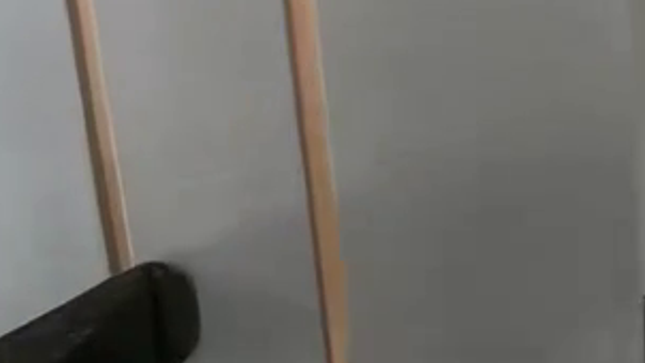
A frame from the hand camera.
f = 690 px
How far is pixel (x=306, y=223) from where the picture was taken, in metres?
0.098 metres

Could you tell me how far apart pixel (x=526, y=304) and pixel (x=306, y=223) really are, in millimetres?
32 millimetres

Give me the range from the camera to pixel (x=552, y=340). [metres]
0.093 metres

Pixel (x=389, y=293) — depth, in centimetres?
9.7 centimetres

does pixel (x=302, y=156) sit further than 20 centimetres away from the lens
No

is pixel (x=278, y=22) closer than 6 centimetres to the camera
No

